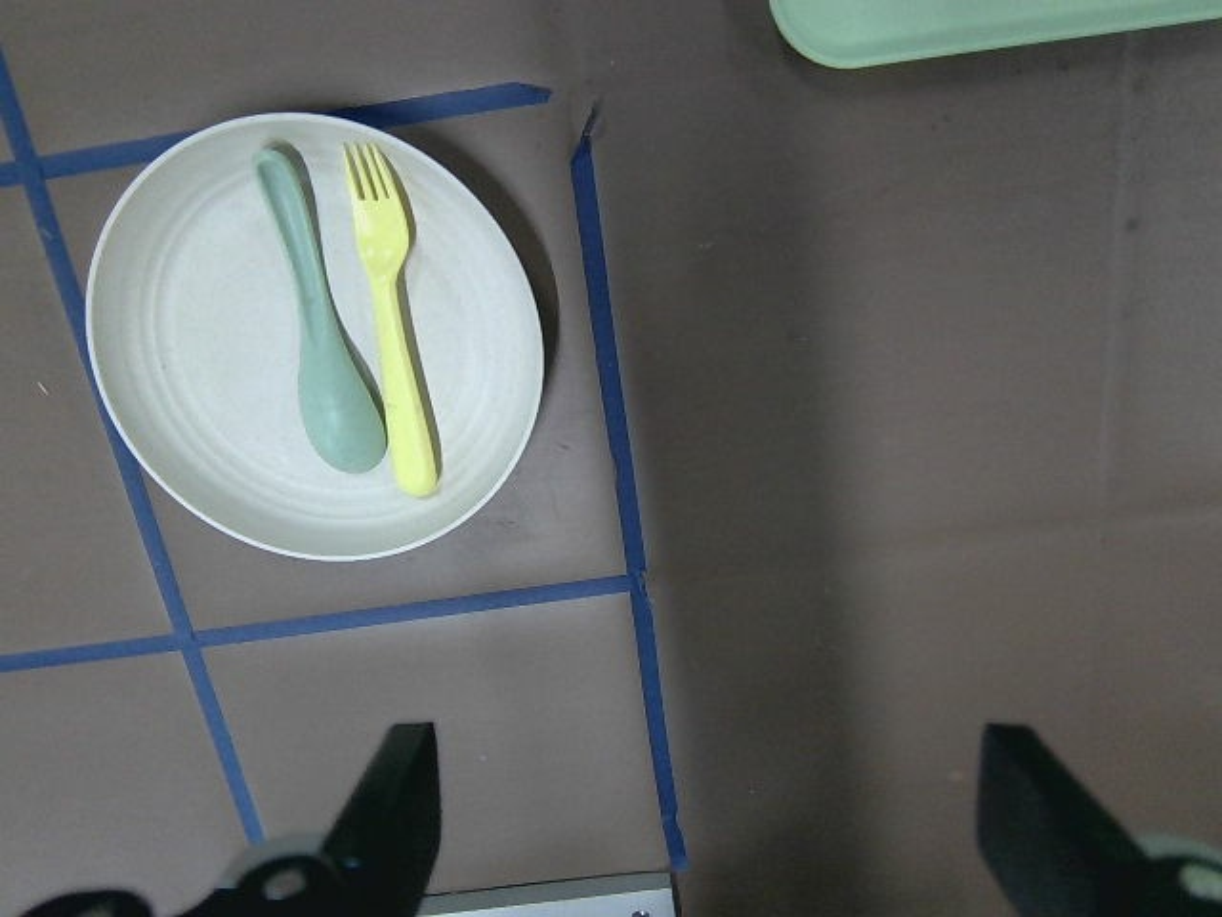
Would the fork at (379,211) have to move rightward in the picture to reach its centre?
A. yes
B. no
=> A. yes
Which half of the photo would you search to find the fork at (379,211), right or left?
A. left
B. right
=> A. left
